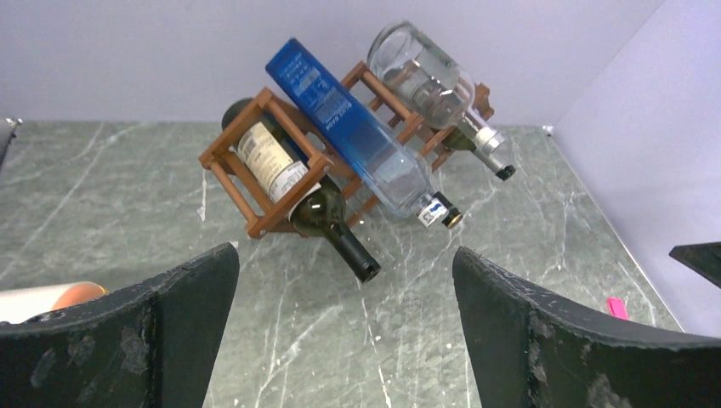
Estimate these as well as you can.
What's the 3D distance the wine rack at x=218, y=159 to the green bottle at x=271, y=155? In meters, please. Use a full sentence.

The Euclidean distance from the wine rack at x=218, y=159 to the green bottle at x=271, y=155 measures 0.066 meters.

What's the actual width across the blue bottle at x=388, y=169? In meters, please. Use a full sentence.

The width across the blue bottle at x=388, y=169 works out to 0.061 meters.

